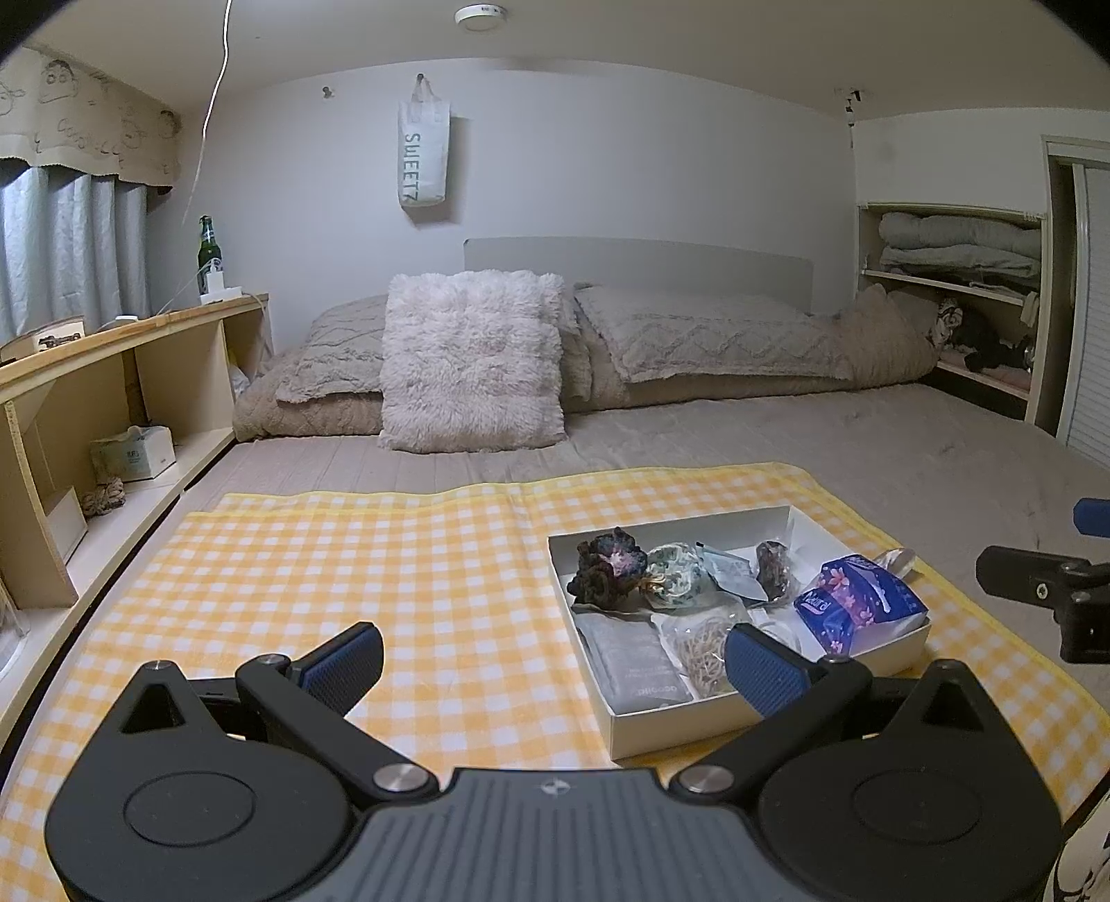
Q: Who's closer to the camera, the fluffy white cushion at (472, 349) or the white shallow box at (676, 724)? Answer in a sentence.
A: Checking the fluffy white cushion at (472, 349) against the white shallow box at (676, 724), the one with less depth is the white shallow box.
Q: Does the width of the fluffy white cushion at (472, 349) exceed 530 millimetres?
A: No.
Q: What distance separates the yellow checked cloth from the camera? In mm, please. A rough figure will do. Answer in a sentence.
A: The yellow checked cloth has a depth from the camera of 429 millimetres.
